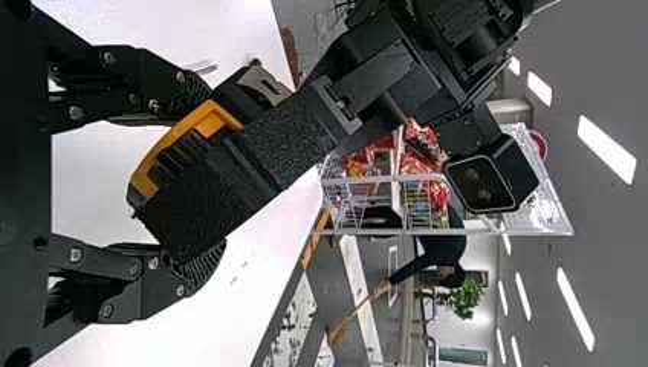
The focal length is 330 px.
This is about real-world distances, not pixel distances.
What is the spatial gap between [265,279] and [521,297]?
26.847ft

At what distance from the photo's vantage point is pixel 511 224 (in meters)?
1.145

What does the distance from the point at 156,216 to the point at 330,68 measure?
11.3cm

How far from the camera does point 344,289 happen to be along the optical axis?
3.504 metres

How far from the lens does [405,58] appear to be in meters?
0.161

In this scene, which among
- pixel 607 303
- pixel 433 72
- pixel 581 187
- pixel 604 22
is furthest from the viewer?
pixel 581 187

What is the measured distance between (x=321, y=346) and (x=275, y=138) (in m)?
2.996

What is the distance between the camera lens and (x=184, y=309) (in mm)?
411

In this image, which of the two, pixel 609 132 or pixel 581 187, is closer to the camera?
pixel 609 132

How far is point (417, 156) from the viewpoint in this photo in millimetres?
1344

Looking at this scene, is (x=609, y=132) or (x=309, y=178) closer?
(x=309, y=178)

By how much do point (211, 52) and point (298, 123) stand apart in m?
0.438

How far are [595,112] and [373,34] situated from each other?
181.19 inches

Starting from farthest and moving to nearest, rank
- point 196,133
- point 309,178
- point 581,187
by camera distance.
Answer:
point 581,187, point 309,178, point 196,133

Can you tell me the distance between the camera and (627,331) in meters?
3.372

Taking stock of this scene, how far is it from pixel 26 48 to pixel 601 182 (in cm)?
475.3

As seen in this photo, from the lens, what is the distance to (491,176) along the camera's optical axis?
221mm

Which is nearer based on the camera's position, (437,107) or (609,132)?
(437,107)

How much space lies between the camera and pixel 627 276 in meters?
3.316

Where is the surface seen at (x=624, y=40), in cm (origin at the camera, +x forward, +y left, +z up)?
(306.1, -273.6, 131.4)

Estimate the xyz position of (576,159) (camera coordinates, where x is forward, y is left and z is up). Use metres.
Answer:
(4.217, -3.173, 0.286)

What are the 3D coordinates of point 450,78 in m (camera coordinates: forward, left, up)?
(0.211, -0.077, 0.066)

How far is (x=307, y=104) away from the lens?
0.421ft
